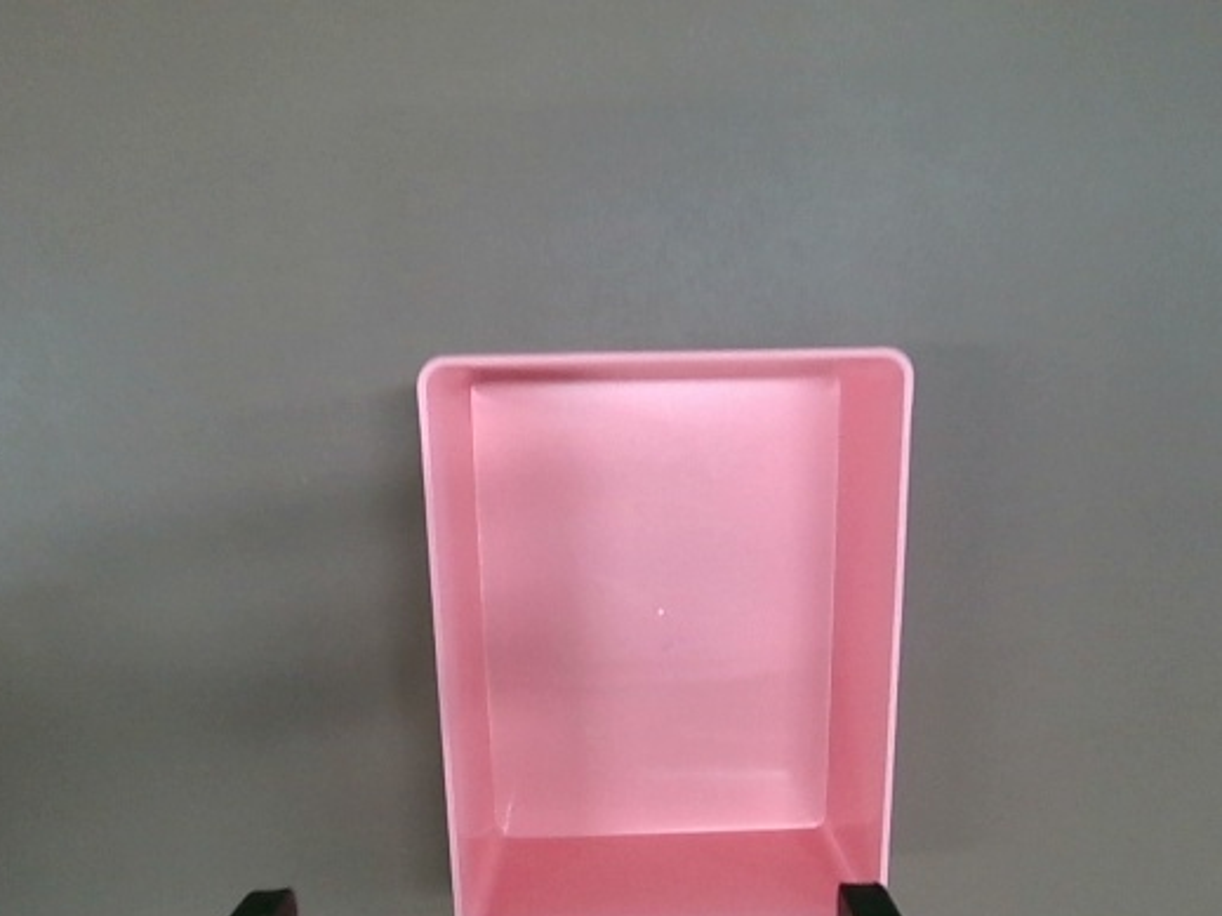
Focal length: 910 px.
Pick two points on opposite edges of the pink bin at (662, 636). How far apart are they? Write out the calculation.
Physical span ≈ 24.4 cm
Opposite edges: (437, 651), (898, 642)
Span in the image = √((898 - 437)² + (651 - 642)²) = 461 px
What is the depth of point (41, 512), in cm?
54.4
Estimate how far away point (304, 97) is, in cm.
49.5
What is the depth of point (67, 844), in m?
0.593
